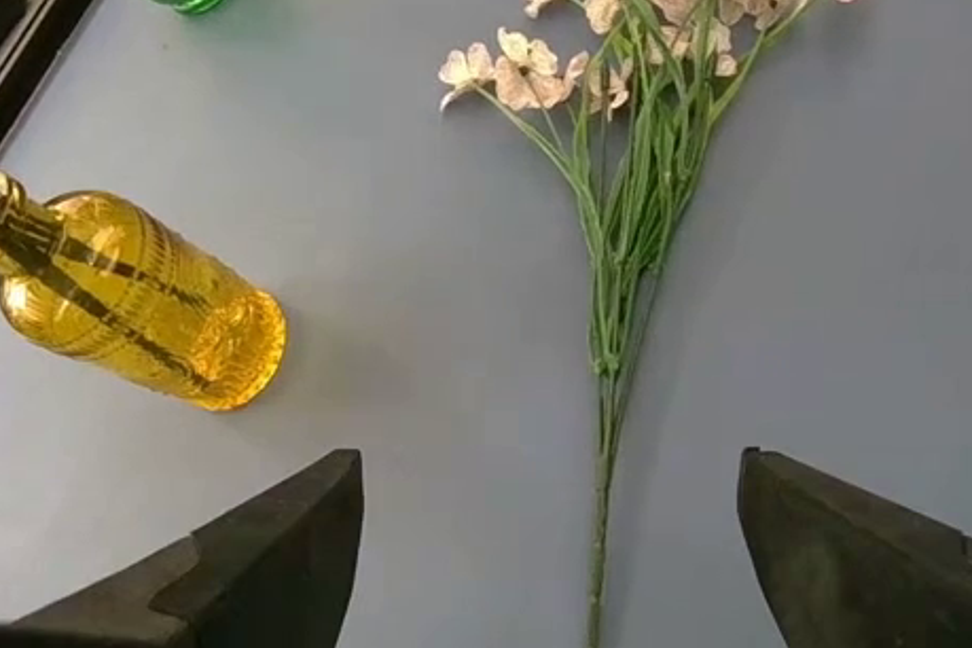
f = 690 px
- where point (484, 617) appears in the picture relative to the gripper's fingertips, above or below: below
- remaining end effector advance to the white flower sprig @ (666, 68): 19.7 centimeters
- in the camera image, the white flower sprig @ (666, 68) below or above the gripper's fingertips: above
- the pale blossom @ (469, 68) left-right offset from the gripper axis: left 2.1 centimeters
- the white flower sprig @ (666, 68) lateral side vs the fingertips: right
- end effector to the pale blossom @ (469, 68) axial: 24.9 centimeters
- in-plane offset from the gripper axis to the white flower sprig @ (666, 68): right 5.8 centimeters, then up 7.1 centimeters
